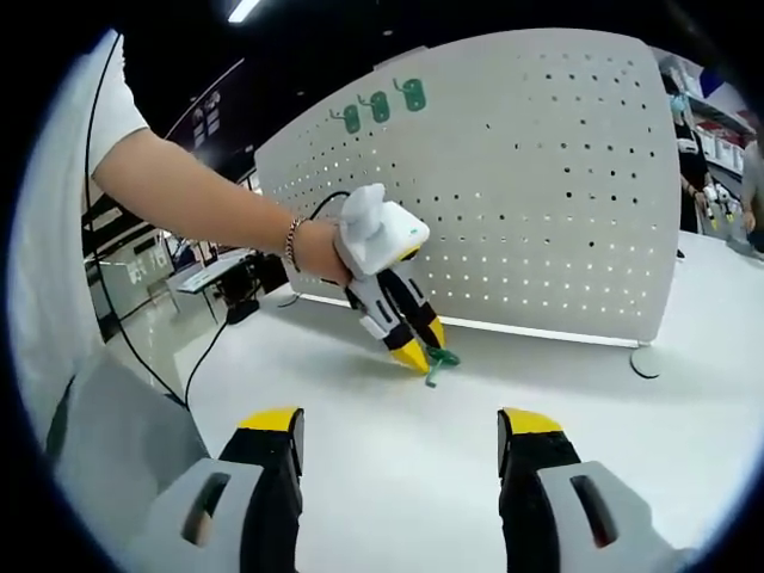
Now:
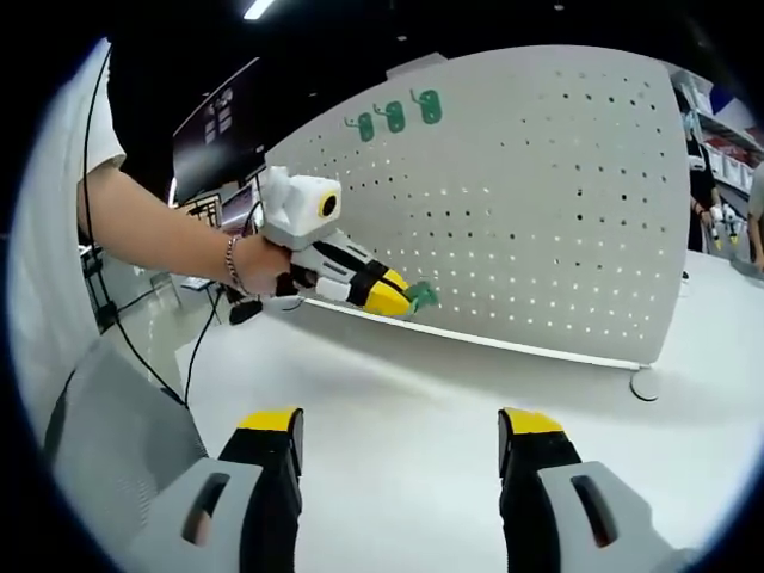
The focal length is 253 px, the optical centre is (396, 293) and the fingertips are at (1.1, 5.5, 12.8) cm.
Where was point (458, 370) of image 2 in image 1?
[457, 357]
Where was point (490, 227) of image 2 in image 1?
[479, 209]
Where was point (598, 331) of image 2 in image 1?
[595, 309]
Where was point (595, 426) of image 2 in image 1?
[596, 406]
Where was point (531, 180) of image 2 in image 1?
[518, 161]
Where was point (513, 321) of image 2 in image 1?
[508, 303]
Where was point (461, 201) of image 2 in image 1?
[449, 185]
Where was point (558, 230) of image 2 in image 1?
[547, 209]
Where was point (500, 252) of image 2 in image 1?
[491, 234]
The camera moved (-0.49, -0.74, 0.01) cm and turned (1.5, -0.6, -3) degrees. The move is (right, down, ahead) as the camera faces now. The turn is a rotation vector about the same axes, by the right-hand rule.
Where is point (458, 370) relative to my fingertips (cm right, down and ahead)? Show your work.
Same point in image 1: (457, 357)
Lens distortion: small
With the camera's turn undone = (457, 357) rotated by (-1.5, 0.6, 3) degrees = (457, 367)
Shift in y = 367 - 370 = -3 px, too small to triangulate
Depth ≈ 29.9 cm
Right of the camera ≈ 7.8 cm
Down from the camera ≈ 9.6 cm
From the fingertips = (right, down, depth) - fingertips = (7.8, 9.6, 29.9) - (1.1, 5.5, 12.8) = (6.7, 4.1, 17.1) cm
Between the fingers? no
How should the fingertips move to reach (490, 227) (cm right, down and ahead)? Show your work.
Same point in image 1: (479, 209)
Lens distortion: small
With the camera's turn undone = (479, 209) rotated by (-1.5, 0.6, 3) degrees = (485, 220)
Shift in y = 220 - 227 = -7 px, too small to triangulate
Depth ≈ 26.8 cm
Right of the camera ≈ 10.7 cm
Down from the camera ≈ -7.6 cm
From the fingertips = (right, down, depth) - fingertips = (10.7, -7.6, 26.8) - (1.1, 5.5, 12.8) = (9.6, -13.1, 14.0) cm
Between the fingers? no
